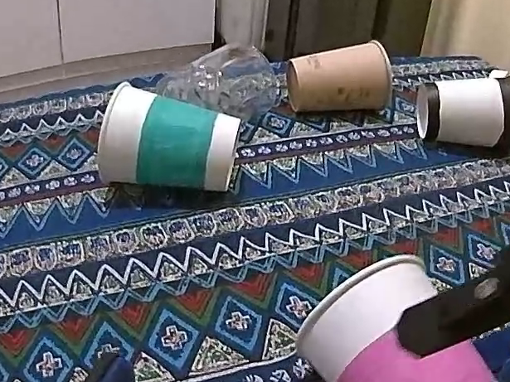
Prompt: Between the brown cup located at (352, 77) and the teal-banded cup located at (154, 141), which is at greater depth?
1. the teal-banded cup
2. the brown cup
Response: 2

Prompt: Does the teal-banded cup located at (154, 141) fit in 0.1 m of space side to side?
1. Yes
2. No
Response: 1

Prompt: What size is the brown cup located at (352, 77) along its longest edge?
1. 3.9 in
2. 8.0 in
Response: 1

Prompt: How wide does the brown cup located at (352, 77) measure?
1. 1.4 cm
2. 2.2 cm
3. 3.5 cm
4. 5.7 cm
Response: 4

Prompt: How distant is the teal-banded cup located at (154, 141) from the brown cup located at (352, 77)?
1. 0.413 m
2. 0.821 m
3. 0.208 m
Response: 3

